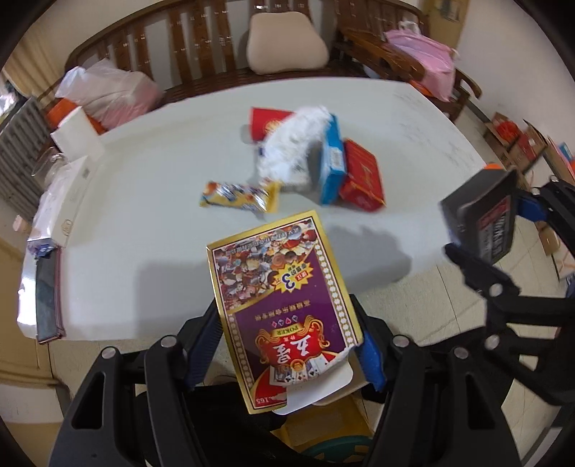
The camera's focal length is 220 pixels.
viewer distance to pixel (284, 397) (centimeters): 8
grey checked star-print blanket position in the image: Can't see any grey checked star-print blanket
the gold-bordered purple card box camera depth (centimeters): 9
